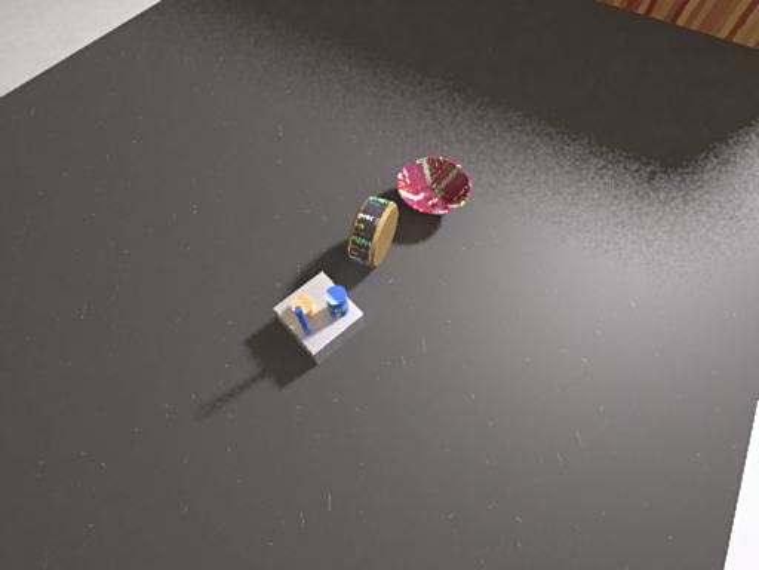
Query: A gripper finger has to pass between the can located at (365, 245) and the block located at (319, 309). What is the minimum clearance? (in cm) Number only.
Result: 3.8
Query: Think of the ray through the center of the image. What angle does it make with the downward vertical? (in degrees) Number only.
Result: 28
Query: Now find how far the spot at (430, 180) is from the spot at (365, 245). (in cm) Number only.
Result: 18.1
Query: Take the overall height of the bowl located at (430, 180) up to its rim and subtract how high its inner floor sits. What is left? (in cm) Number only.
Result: 3.3
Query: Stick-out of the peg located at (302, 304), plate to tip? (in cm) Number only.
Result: 1.2
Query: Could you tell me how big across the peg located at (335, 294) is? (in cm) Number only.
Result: 2.3
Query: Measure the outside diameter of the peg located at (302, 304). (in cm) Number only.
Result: 2.4
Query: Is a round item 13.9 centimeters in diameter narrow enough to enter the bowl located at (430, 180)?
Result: Nope.
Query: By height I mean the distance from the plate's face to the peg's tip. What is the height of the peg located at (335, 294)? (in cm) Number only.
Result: 3.7
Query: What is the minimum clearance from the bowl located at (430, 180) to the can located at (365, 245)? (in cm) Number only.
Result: 2.2
